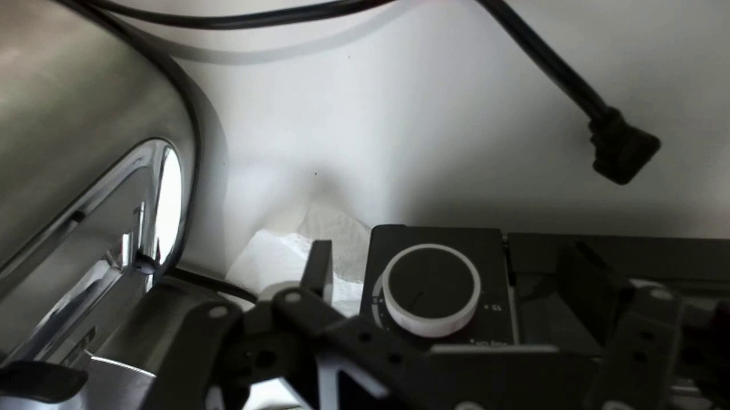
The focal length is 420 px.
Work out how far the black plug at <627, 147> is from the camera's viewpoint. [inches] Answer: 7.1 inches.
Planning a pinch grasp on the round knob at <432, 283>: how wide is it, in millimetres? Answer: 42 millimetres.
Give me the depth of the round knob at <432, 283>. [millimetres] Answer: 186 millimetres.
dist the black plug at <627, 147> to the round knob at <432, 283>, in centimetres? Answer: 10.2 centimetres.
